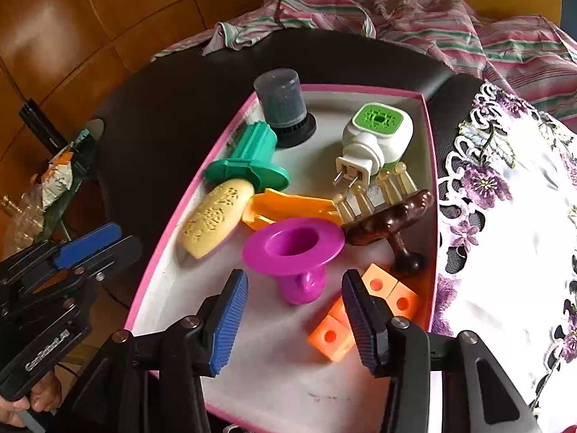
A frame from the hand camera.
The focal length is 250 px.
Measured end to end, the yellow pierced egg at (x=216, y=221) is approximately 0.07 metres.
Looking at the yellow pierced egg at (x=216, y=221) and the brown brush at (x=390, y=221), the one further back is the yellow pierced egg.
From the camera's viewpoint, the closer of the pink-rimmed box at (x=175, y=220) and the purple flanged cup at (x=295, y=244) is the purple flanged cup.
The dark capped cylinder at (x=281, y=101) sits 0.20 metres from the camera.
